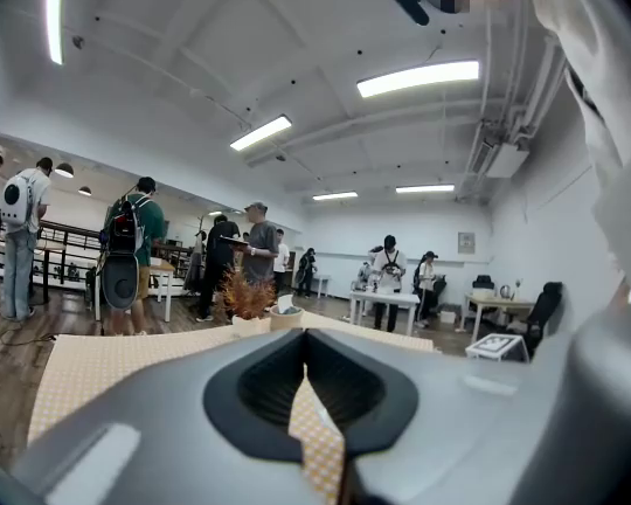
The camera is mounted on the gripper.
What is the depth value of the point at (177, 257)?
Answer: ~148.2 in
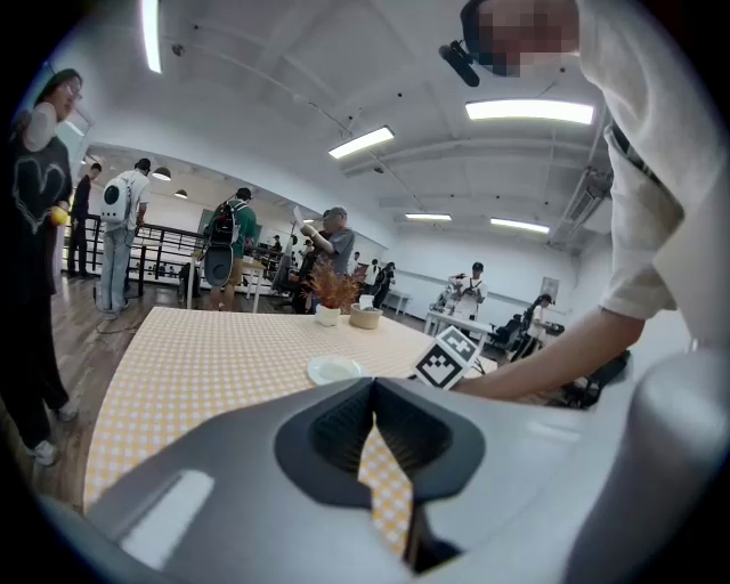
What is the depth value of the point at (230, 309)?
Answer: ~74.7 in
